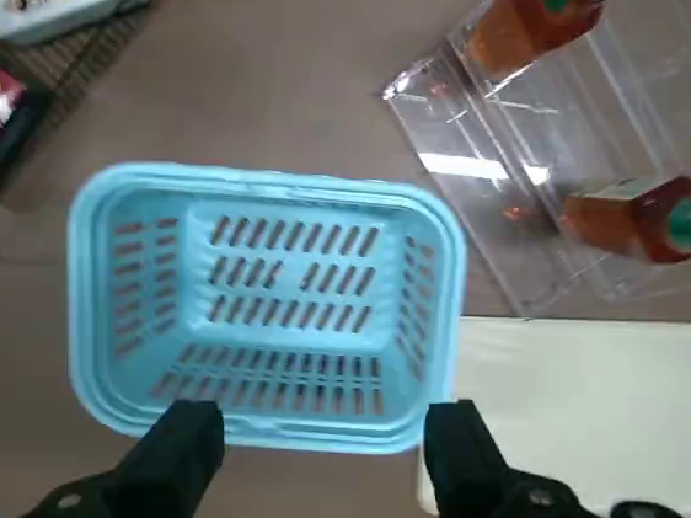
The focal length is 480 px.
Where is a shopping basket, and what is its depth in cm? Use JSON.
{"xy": [267, 305], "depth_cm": 57.5}
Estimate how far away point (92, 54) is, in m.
0.531
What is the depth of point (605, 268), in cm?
57.0
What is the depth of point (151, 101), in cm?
54.1
